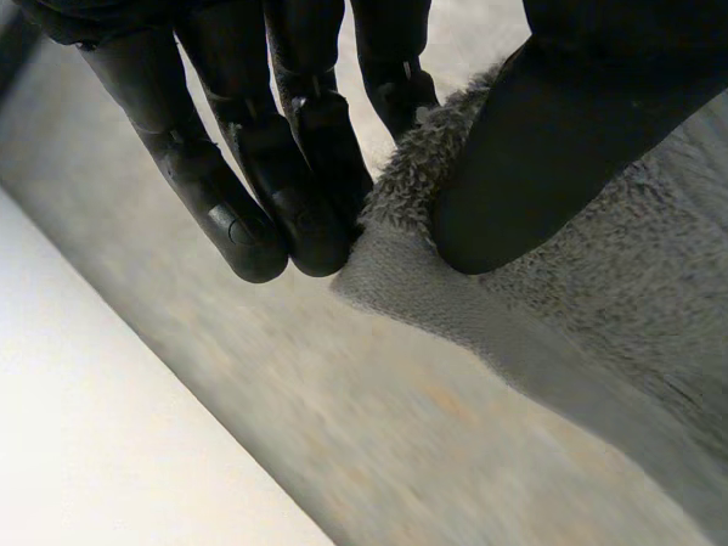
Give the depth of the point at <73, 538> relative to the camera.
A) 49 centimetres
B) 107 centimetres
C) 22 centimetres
A) 49 centimetres
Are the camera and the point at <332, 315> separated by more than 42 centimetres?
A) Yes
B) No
A) Yes
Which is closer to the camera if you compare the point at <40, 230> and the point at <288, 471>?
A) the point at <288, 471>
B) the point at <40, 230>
A) the point at <288, 471>
